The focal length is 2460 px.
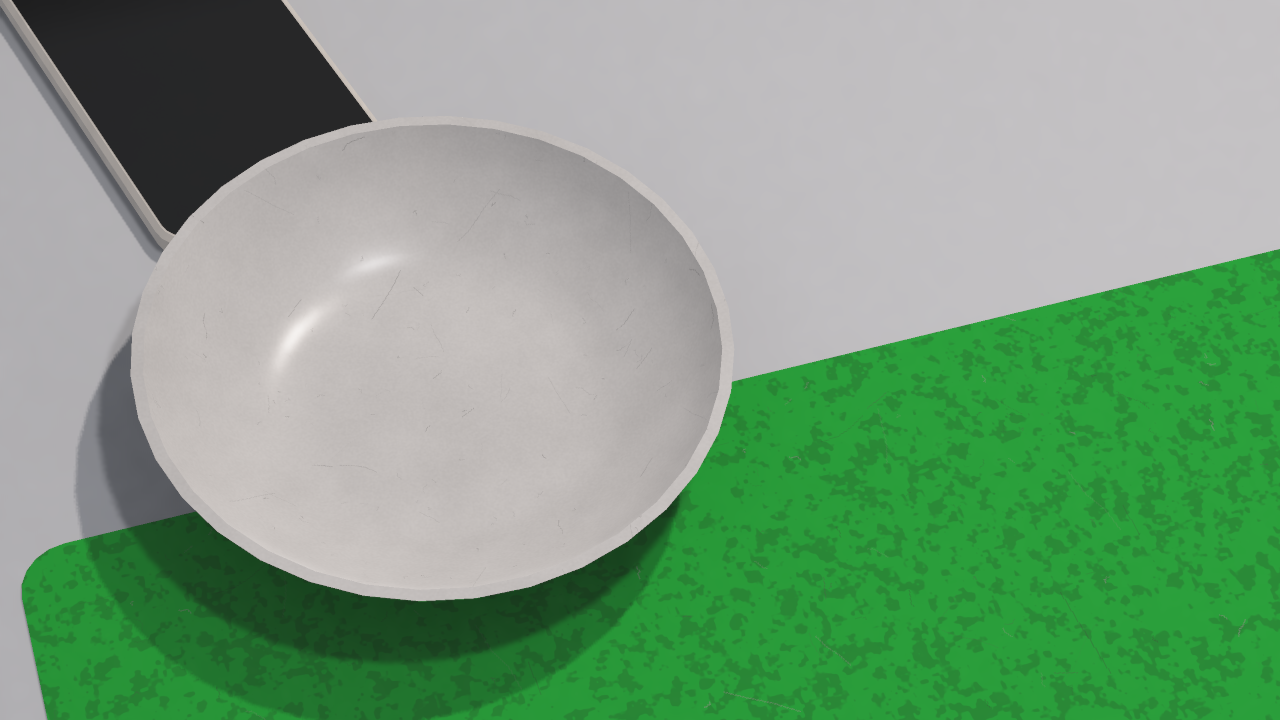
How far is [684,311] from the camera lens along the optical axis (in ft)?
2.06

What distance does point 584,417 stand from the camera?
2.065ft

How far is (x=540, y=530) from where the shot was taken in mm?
604

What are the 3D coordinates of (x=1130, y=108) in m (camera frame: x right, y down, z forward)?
(0.141, -0.072, 0.708)

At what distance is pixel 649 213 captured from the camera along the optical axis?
0.64 meters

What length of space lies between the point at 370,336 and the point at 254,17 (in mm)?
116

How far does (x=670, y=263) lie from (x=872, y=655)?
0.11m

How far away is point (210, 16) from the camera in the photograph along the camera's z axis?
2.298ft

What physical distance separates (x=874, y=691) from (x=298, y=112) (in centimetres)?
23.0

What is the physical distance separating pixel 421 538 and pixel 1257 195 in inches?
10.19

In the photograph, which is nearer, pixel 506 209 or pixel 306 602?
pixel 306 602

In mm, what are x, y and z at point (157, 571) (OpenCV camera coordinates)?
(-118, 52, 601)

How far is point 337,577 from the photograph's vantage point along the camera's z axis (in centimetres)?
56.6

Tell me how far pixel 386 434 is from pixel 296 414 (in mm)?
24

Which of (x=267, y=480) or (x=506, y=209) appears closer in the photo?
(x=267, y=480)

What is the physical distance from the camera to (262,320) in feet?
2.08

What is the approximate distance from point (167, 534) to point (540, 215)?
5.10 inches

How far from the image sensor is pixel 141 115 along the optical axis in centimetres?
67.7

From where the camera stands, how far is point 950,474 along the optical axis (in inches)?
24.77

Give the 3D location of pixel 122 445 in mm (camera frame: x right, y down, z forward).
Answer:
(-131, 22, 623)
